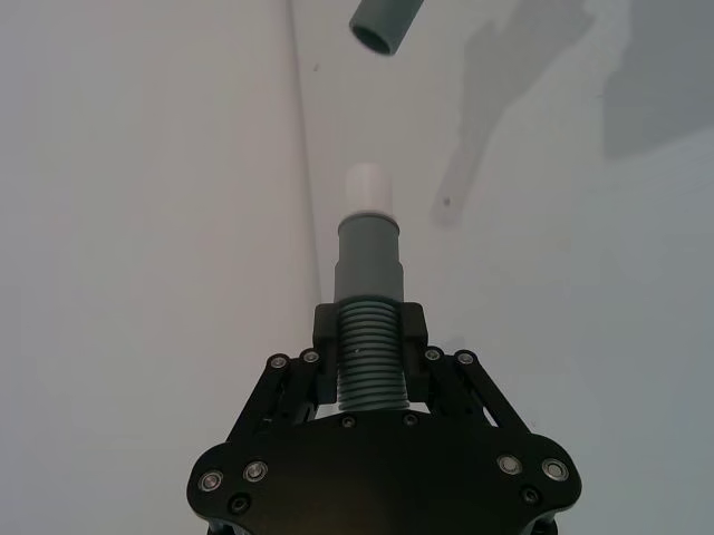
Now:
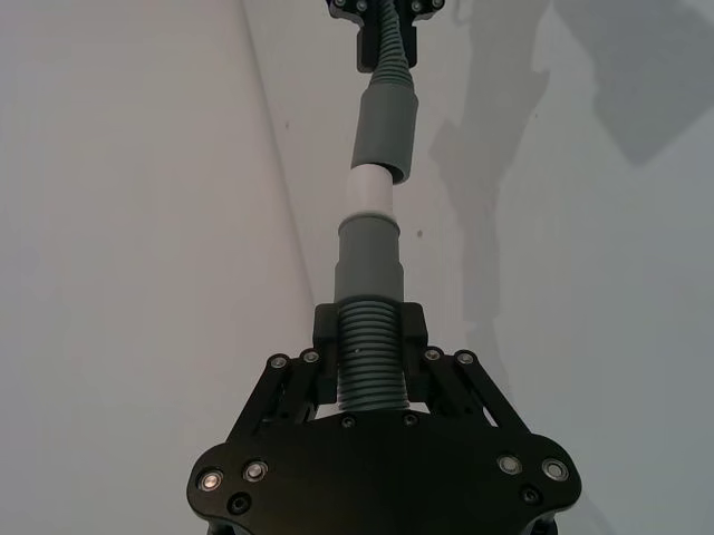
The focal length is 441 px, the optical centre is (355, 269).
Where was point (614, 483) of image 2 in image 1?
[631, 480]
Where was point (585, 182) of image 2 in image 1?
[649, 174]
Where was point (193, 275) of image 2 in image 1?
[204, 213]
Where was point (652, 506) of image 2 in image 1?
[668, 508]
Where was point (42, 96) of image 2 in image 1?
out of view
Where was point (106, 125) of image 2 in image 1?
[130, 39]
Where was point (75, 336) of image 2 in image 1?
[76, 255]
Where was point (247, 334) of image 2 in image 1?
[251, 282]
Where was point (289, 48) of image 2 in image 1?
out of view
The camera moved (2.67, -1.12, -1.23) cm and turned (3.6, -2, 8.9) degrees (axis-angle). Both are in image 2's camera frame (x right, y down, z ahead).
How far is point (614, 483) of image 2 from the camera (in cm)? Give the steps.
Same point in image 1: (631, 480)
Lens distortion: small
Corrected for the turn = (631, 480) rotated by (-3.6, 2, -8.9) degrees = (695, 471)
Disparity in x = 695 - 614 = 81 px
Pixels from centre = 695 - 355 = 340 px
Depth = (focal length * move right - pixels from centre * move ahead) / disparity = (441 * 2.67 - 340 * (-1.23)) / 81 = (1177.47 - (-418.2)) / 81 = 1595.67 / 81 = 19.7 cm
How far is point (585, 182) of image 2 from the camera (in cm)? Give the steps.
Same point in image 1: (649, 174)
Lens distortion: small
Corrected for the turn = (649, 174) rotated by (-3.6, 2, -8.9) degrees = (651, 155)
Disparity in x = 651 - 585 = 66 px
Pixels from centre = 651 - 355 = 296 px
Depth = (focal length * move right - pixels from centre * move ahead) / disparity = (441 * 2.67 - 296 * (-1.23)) / 66 = (1177.47 - (-364.08)) / 66 = 1541.55 / 66 = 23.4 cm
